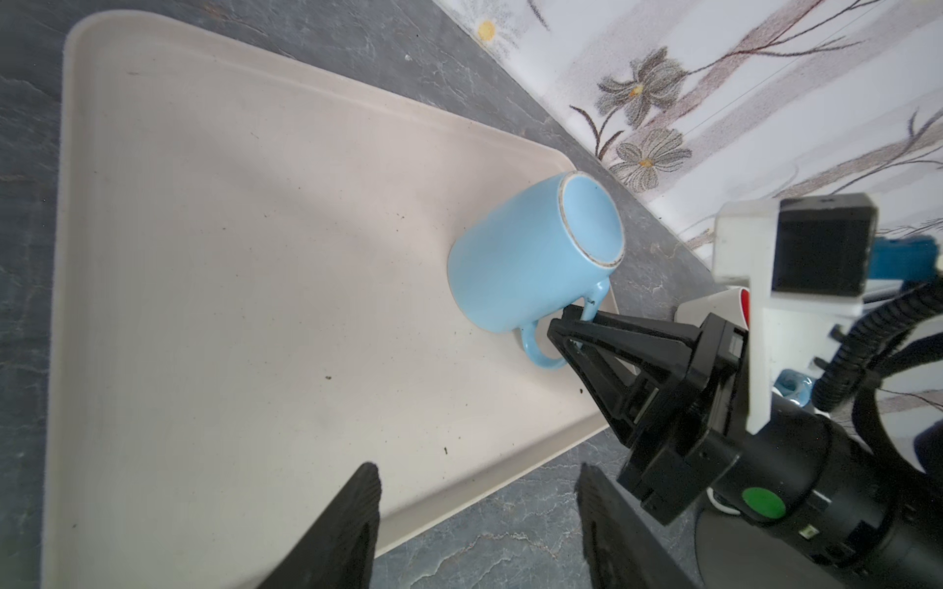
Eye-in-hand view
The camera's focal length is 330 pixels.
- Tell me the along-axis distance from the gripper's tips to the light blue mug at pixel (538, 256).
A. 0.032 m
B. 0.062 m
C. 0.017 m
D. 0.117 m
- D. 0.117 m
- from the fingertips, is the handle at pixel (597, 293) under 0.2 m away
A. No
B. Yes
- B. Yes
- sideways + vertical offset from gripper axis to the light blue mug at pixel (538, 256)
A. left: 0.035 m, up: 0.019 m
B. right: 0.035 m, up: 0.019 m
- B. right: 0.035 m, up: 0.019 m
- lateral offset of the beige tray at pixel (270, 350) from the gripper fingers?
A. right: 0.106 m
B. left: 0.106 m
- B. left: 0.106 m
- What's the approach-axis offset to the beige tray at pixel (270, 350) from the fingertips?
A. 0.163 m
B. 0.077 m
- B. 0.077 m
